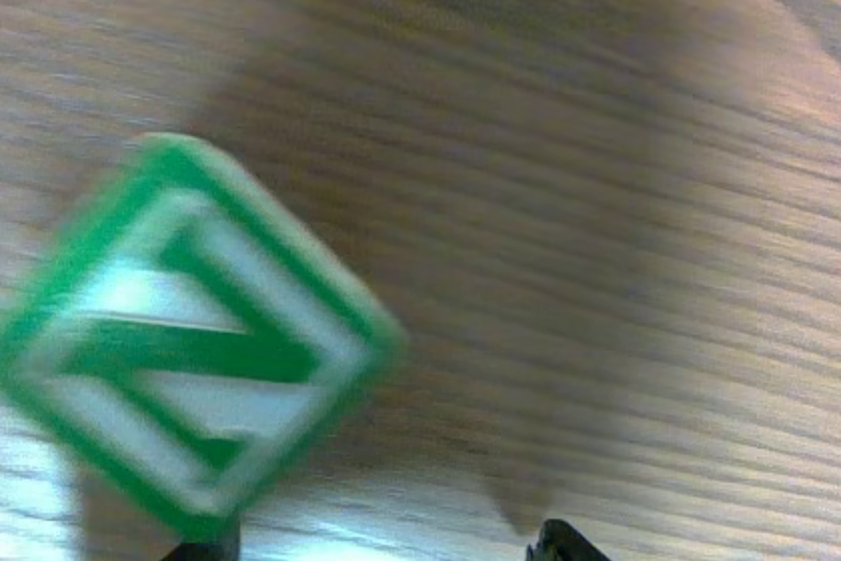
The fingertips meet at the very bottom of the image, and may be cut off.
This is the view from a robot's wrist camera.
[INFO] left or right from the fingertips to the green block: left
